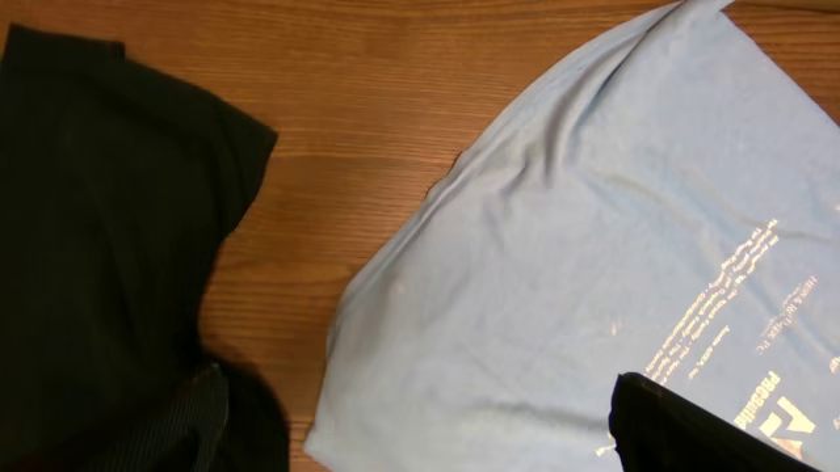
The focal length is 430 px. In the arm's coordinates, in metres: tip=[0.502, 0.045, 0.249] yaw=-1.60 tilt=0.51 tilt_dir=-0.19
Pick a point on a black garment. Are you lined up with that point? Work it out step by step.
Black garment: at (133, 156)
Spot straight below the gripper: (392, 291)
Error right in the image: about -0.200 m
Error up in the image: about 0.103 m
Image right, in the arm's axes = (cos(yaw), sin(yaw)) = (cos(-1.60), sin(-1.60)) = (-0.029, -1.000)
Image up, in the arm's axes = (-sin(yaw), cos(yaw)) = (1.000, -0.029)
Move = error right * image right + error up * image up = -0.200 * (-0.029, -1.000) + 0.103 * (1.000, -0.029) = (0.109, 0.197) m
New position = tip + move = (0.502, 0.045) + (0.109, 0.197) = (0.611, 0.242) m
Distance to move = sqrt(0.109^2 + 0.197^2) = 0.225 m
Lined up (within 0.02 m)? 0.225 >= 0.02, so no
